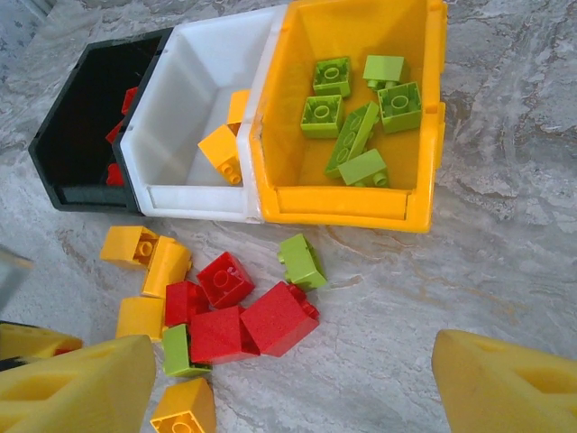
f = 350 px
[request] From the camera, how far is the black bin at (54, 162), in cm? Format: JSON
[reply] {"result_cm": 34.9}
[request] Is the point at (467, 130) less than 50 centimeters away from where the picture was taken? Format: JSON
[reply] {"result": true}
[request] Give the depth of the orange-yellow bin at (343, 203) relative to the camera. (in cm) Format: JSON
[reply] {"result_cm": 24.3}
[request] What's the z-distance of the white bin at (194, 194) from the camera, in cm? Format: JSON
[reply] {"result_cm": 28.8}
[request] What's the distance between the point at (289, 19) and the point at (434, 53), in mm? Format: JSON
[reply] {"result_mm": 124}
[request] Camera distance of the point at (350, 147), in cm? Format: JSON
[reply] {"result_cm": 28.1}
